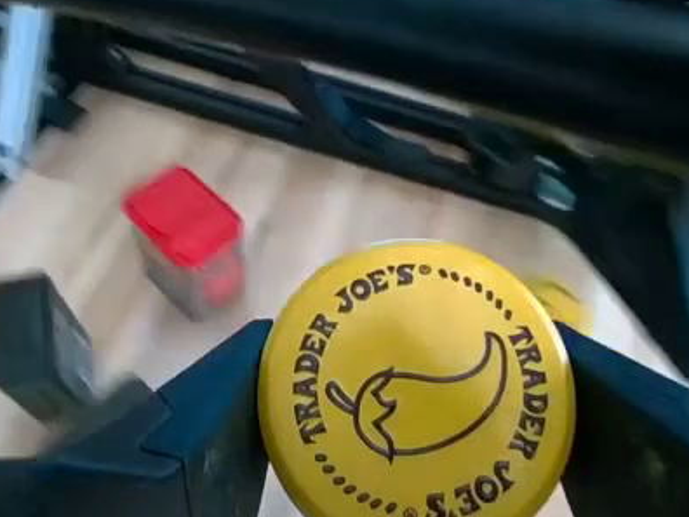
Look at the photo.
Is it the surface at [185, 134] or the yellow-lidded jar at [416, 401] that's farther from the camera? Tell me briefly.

My answer is the surface at [185, 134].

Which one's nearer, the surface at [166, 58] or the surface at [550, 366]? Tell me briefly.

Pretty sure it's the surface at [550, 366].

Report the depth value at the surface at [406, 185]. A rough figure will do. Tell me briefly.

Looks like 0.47 metres.

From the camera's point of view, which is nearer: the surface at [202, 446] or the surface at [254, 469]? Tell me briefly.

The surface at [202, 446] is in front.

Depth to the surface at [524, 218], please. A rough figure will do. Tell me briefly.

Roughly 0.47 metres from the viewpoint.

